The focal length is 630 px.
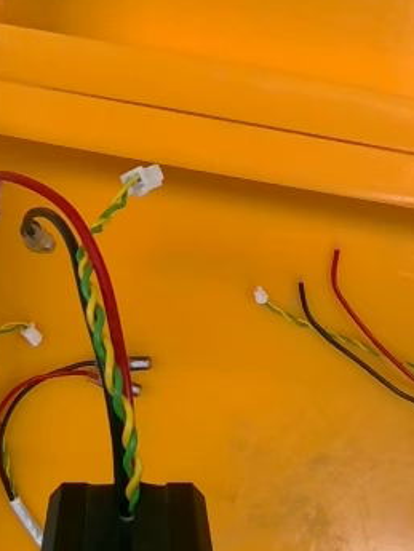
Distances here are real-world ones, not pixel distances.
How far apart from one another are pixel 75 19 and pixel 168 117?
0.260 feet

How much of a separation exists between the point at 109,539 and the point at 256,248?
16.5 cm

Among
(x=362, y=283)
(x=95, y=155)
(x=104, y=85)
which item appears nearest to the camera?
(x=104, y=85)

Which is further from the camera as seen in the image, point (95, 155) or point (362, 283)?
point (362, 283)

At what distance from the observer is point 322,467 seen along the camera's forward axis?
0.277 metres

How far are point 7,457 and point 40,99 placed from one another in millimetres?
162

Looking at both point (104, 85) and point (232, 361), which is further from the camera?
point (232, 361)

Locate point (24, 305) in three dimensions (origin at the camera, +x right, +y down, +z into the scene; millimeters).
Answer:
(-72, 12, 248)

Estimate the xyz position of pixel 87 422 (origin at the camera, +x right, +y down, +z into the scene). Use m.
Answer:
(-0.049, 0.060, 0.263)

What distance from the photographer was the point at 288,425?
10.67 inches

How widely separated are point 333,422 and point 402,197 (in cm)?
12.0

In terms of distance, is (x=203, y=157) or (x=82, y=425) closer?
(x=203, y=157)

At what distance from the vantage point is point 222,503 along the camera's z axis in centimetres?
27.8

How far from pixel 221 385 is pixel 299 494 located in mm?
58

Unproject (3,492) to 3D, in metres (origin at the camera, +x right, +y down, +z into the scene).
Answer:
(-0.086, 0.091, 0.269)

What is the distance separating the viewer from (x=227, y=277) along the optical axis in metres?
0.252

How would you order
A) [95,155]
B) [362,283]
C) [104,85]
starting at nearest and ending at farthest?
[104,85], [95,155], [362,283]

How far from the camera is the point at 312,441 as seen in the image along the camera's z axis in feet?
0.899

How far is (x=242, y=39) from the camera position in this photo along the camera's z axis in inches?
8.97

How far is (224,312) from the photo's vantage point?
25.6 centimetres

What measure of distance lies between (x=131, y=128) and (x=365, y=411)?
16.2cm

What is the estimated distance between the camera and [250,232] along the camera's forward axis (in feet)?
0.816

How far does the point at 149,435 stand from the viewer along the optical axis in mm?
267
